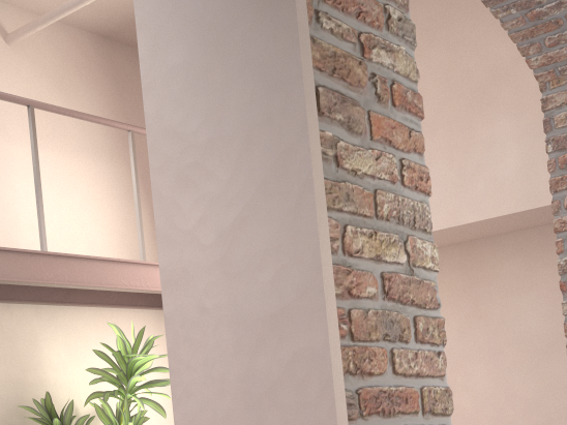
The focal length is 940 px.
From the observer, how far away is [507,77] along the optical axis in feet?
21.2

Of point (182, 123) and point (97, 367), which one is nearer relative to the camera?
point (182, 123)

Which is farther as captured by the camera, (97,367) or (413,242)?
(97,367)

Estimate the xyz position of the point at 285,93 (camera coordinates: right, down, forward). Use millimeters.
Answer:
(1, -203, 1731)

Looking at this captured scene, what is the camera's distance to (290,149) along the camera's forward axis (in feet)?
5.61

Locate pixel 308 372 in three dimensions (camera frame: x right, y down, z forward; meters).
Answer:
(0.05, 0.28, 1.63)

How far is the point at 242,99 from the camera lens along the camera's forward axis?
5.87 ft

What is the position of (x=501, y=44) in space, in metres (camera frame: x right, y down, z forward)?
(1.41, -1.05, 6.52)

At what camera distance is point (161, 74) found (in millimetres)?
1919

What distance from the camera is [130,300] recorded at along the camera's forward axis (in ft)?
24.2

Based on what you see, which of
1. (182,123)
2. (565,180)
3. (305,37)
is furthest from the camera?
(565,180)

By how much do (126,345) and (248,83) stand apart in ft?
16.1

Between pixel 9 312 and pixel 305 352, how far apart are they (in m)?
5.19

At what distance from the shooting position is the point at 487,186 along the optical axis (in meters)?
6.44

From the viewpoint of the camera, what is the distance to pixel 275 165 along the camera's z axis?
5.66 feet

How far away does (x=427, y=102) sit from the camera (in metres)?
6.79

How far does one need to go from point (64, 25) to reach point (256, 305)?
6.36 m

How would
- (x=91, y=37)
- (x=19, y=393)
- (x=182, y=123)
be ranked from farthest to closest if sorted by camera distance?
1. (x=91, y=37)
2. (x=19, y=393)
3. (x=182, y=123)

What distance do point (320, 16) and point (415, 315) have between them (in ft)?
1.95

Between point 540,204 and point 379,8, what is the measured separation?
4465 mm

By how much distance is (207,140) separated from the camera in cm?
183

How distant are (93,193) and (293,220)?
5984 mm
